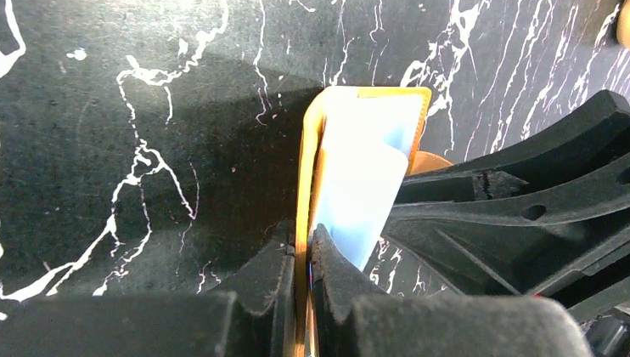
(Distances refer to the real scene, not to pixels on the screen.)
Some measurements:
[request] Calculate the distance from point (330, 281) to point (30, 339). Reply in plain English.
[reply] Measured point to point, point (330, 281) and point (30, 339) are 0.060 meters apart.
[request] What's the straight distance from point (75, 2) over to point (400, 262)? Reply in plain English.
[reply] Point (75, 2) and point (400, 262) sit about 0.258 meters from each other.
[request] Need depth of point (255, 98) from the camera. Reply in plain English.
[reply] From the viewpoint of this photo, point (255, 98) is 0.152 meters away.
